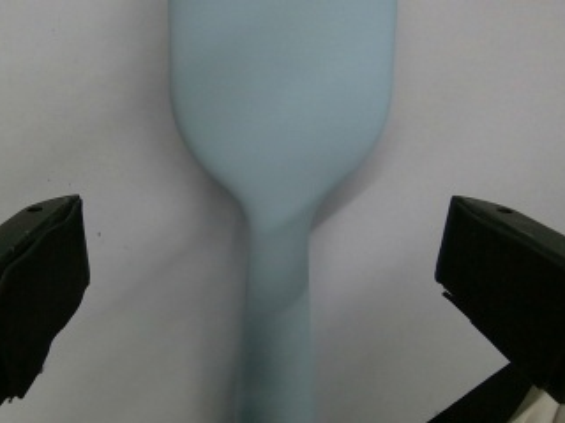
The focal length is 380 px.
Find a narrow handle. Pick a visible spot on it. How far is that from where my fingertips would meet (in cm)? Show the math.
Where the fingertips would meet: at (272, 218), depth ≈ 11.2 cm
Narrow handle: at (276, 379), depth ≈ 13.5 cm
Ahead = object depth − fingertip depth = 13.5 − 11.2 = 2.3 cm
Right of the fingertips ≈ 0.4 cm
Down from the fingertips ≈ 5.8 cm
Distance = √(ahead² + right² + down²) = √(2.3² + 0.4² + 5.8²) = 6.3 cm
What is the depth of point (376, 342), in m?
0.163
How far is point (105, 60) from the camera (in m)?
0.151
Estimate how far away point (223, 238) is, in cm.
15.7
